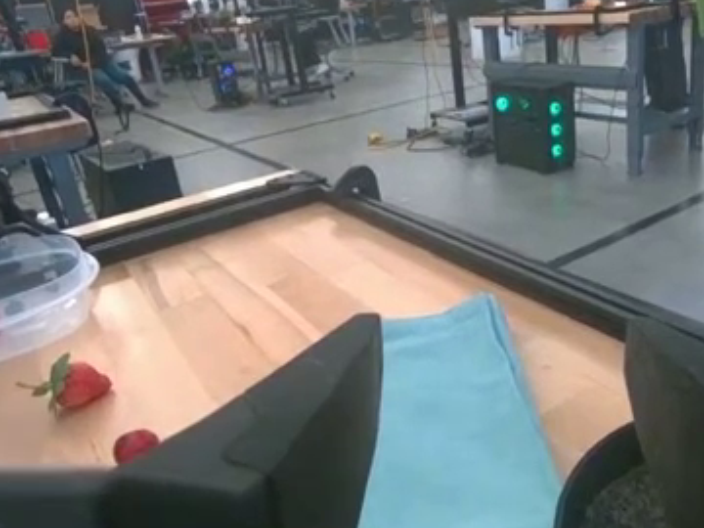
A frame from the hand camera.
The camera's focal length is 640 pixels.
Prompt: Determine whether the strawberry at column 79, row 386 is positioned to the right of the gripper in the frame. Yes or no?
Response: no

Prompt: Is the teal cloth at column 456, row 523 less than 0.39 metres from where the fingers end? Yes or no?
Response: yes

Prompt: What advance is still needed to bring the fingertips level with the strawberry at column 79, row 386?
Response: 28.7 centimetres

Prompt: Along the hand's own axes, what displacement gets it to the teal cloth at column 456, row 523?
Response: left by 0.5 centimetres; down by 16.7 centimetres; forward by 13.7 centimetres

